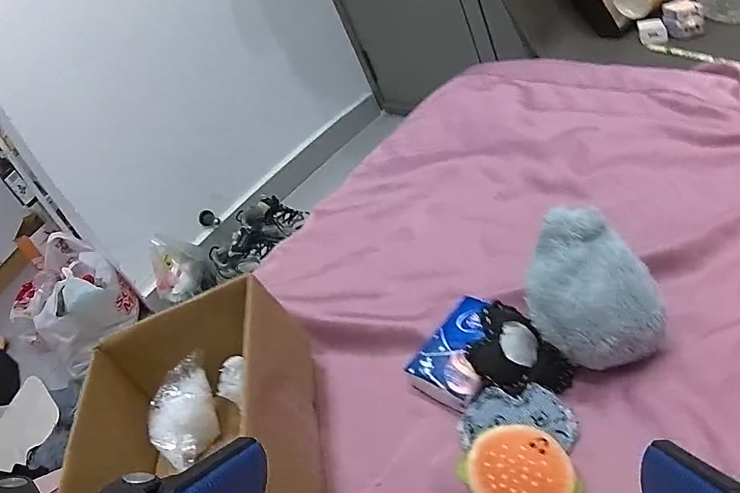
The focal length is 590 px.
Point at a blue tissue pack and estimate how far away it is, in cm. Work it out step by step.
Pixel: (447, 350)
Edge pixels: (427, 396), (481, 319)
Apparent size = √((481 - 427)² + (396 - 319)²) = 94 px
Actual size ≈ 6.3 cm
Depth = focal length · actual size / apparent size = 590 · 6.3 / 94 = 39.5 cm
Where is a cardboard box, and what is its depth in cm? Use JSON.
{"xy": [279, 382], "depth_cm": 35.6}
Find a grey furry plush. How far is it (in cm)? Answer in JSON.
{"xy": [591, 302], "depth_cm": 31.6}
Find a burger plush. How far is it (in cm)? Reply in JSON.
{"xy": [520, 480], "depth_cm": 28.5}
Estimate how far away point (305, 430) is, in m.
0.359
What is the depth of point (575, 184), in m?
0.472
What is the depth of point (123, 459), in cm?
37.8
